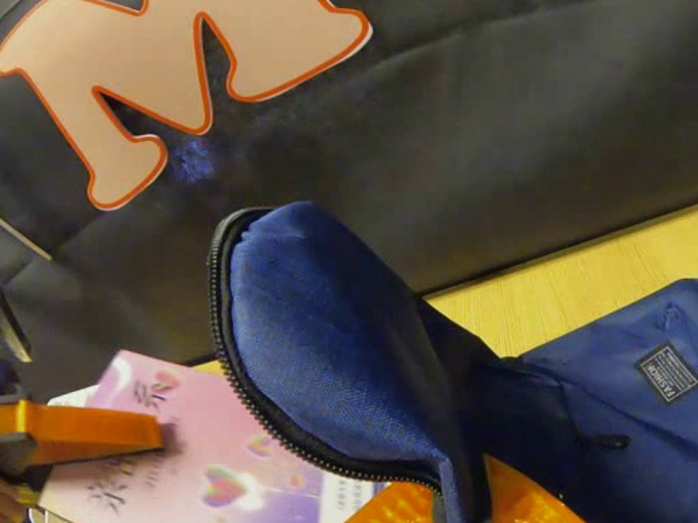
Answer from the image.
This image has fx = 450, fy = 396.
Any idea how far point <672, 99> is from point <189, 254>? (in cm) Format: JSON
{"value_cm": 57.6}
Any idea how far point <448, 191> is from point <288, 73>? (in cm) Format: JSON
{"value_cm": 20.6}
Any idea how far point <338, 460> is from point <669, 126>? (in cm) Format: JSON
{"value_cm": 43.7}
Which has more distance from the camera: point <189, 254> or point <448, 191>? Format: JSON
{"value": "point <189, 254>"}
